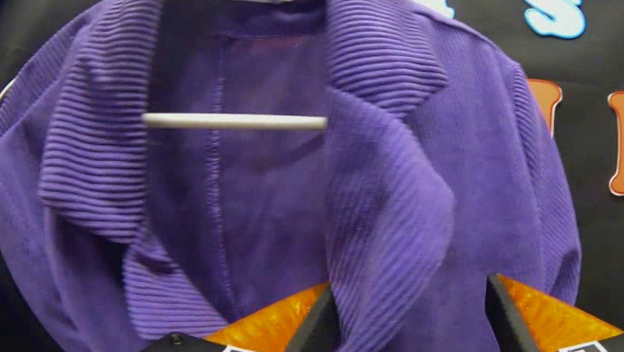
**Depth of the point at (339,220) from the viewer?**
Roughly 0.130 m

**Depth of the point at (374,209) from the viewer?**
Roughly 0.117 m

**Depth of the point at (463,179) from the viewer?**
Roughly 0.170 m

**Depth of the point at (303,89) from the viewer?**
Roughly 0.184 m

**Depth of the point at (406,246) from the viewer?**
Roughly 0.106 m

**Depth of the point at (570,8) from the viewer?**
Roughly 0.482 m

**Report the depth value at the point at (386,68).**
Roughly 0.121 m

